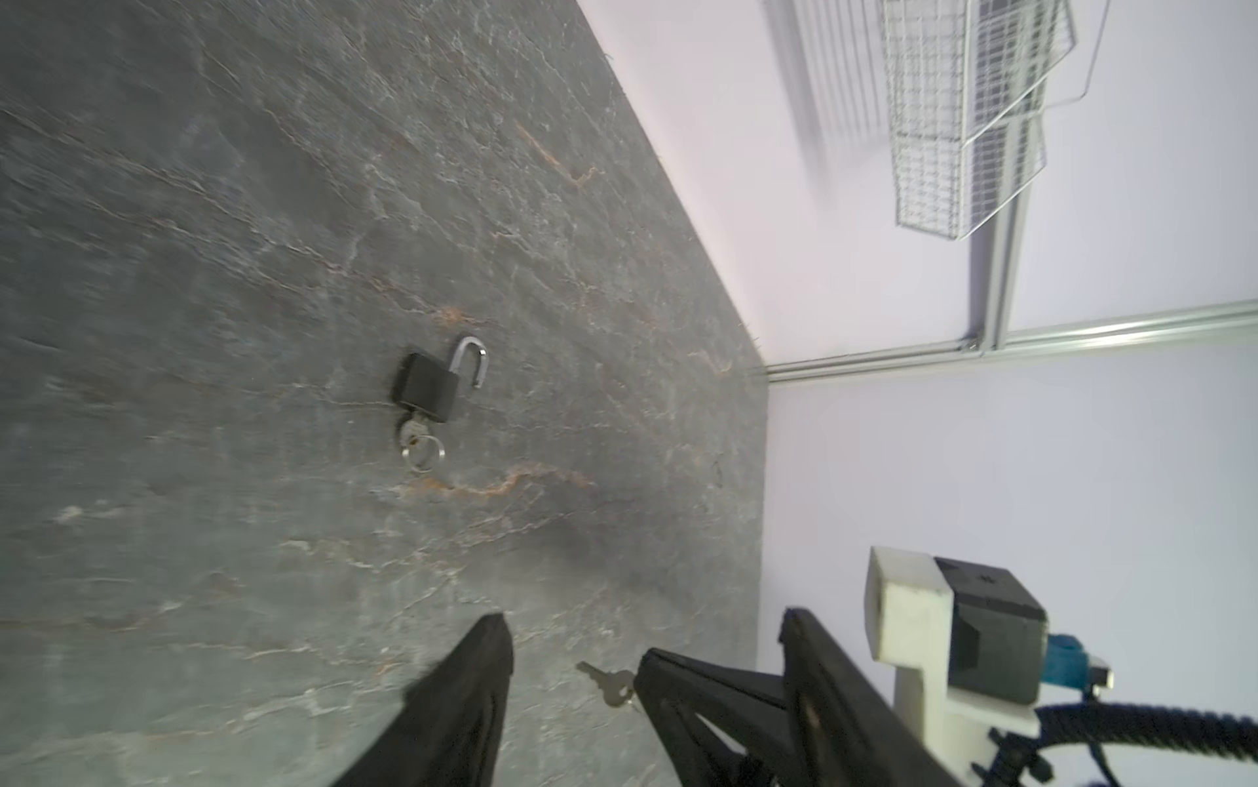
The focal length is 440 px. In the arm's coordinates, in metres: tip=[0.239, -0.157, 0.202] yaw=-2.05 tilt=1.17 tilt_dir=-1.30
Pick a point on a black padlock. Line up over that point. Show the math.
Black padlock: at (428, 385)
Spot straight below the gripper: (238, 571)
Gap right in the image ≈ 0.068 m
Gap up in the image ≈ 0.085 m
Image right, in the arm's axes = (cos(yaw), sin(yaw)) = (cos(-2.05), sin(-2.05)) = (-0.461, -0.887)
Image up, in the arm's axes = (-sin(yaw), cos(yaw)) = (0.887, -0.461)
Move = gap right × image right + gap up × image up = 0.068 × (-0.461, -0.887) + 0.085 × (0.887, -0.461) = (0.044, -0.100) m
Target = tip + move = (0.239, -0.157) + (0.044, -0.100) = (0.283, -0.257) m
Length of the move = √(0.044² + (-0.100)²) = 0.109 m
Lined up before moving (within 0.02 m)? 0.109 ≥ 0.02, so no
